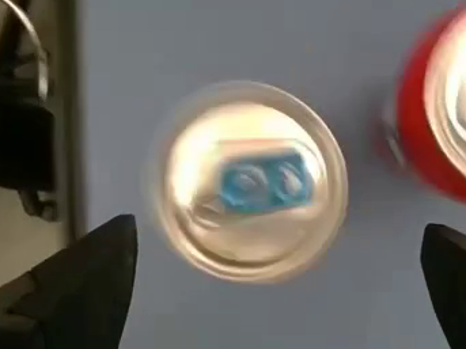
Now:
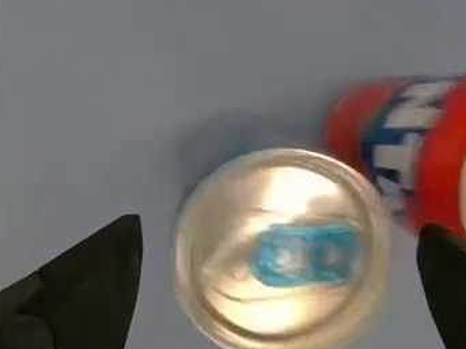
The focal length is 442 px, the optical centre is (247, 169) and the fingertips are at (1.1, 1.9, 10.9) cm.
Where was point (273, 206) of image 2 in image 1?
[233, 136]
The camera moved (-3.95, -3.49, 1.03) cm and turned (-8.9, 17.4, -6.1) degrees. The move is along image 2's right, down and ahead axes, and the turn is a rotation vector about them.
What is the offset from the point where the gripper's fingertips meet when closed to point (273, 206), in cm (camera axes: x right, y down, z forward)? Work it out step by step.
In image 1: (233, 136)
Lens distortion: small
Without the rotation = (233, 136) rotated by (8.9, -17.4, 6.1) degrees = (99, 52)
Shift in x = 99 - 273 = -174 px
Pixels from centre = 99 - 247 = -148 px
Depth = (focal length * move right - pixels from centre * move ahead) / shift = (442 * (-3.95) - (-148) * 1.03) / (-174) = (-1745.9 - (-152.44)) / (-174) = -1593.46 / (-174) = 9.2 cm
Right of the camera = (x - centre x) * depth / focal length = (273 - 247) * 9.2 / 442 = 0.5 cm
Down from the camera = (y - centre y) * depth / focal length = (206 - 169) * 9.2 / 442 = 0.8 cm
From the fingertips = (right, down, depth) - fingertips = (0.5, 0.8, 9.2) - (1.1, 1.9, 10.9) = (-0.6, -1.1, -1.7) cm
Between the fingers? maybe
